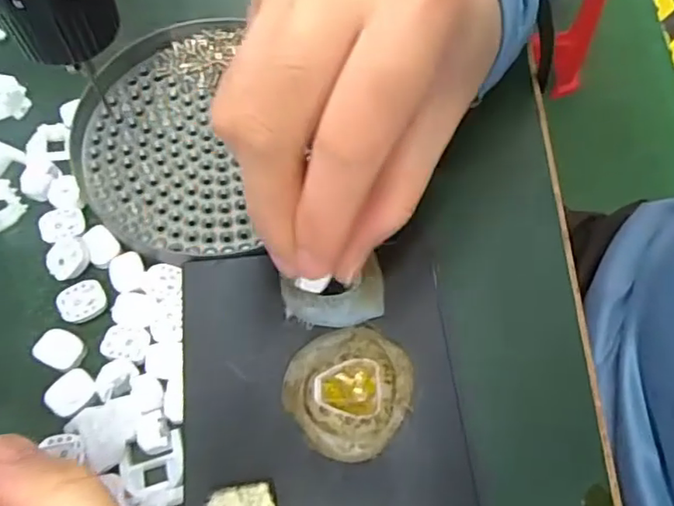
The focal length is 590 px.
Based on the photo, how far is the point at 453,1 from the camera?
148 millimetres

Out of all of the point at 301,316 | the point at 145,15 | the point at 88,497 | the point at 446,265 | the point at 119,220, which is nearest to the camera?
the point at 88,497

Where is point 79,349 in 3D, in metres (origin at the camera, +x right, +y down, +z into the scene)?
(-0.094, 0.035, 0.215)

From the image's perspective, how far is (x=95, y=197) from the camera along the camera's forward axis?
23.4 centimetres

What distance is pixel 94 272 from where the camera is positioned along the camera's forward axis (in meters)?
0.231

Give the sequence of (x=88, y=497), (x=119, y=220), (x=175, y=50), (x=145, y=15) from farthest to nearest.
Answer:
1. (x=145, y=15)
2. (x=175, y=50)
3. (x=119, y=220)
4. (x=88, y=497)

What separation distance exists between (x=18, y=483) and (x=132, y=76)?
0.582 ft

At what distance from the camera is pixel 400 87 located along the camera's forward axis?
145mm

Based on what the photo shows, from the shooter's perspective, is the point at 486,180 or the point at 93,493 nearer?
the point at 93,493

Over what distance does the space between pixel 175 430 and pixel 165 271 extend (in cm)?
6.0

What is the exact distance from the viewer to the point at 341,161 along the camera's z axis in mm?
148

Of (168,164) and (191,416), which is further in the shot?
(168,164)

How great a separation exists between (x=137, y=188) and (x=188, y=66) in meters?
0.063

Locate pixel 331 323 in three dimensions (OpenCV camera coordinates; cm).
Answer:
(-0.2, 2.4, 20.2)

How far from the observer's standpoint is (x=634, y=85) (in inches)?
47.94

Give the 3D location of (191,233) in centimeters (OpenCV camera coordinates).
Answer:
(-5.7, -0.8, 23.0)

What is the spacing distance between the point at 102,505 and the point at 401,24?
140 millimetres

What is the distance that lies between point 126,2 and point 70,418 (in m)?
0.301

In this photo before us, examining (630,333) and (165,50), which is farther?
(630,333)

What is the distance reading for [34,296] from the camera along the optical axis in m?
0.229

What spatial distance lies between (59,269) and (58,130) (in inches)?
2.60

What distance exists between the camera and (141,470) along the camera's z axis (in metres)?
0.199

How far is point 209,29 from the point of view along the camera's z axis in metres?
0.263
